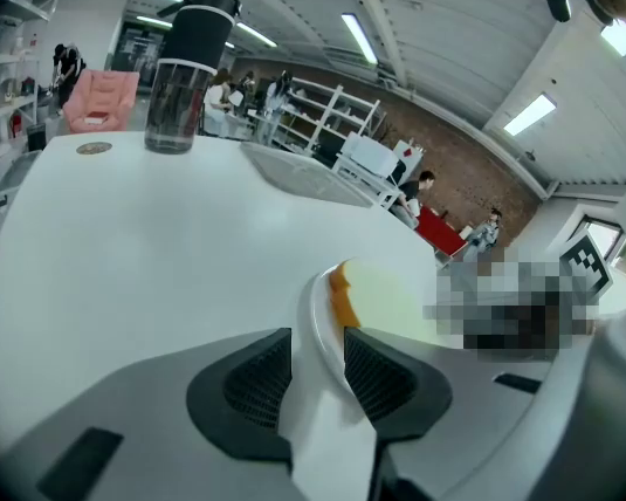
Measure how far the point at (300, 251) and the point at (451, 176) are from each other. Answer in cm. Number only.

455.6

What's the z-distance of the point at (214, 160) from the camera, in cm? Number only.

26.6

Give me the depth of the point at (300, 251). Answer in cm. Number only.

20.4

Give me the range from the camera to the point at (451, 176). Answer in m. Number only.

3.151

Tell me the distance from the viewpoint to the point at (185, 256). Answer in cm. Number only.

12.5

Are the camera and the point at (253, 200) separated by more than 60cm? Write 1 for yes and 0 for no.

0

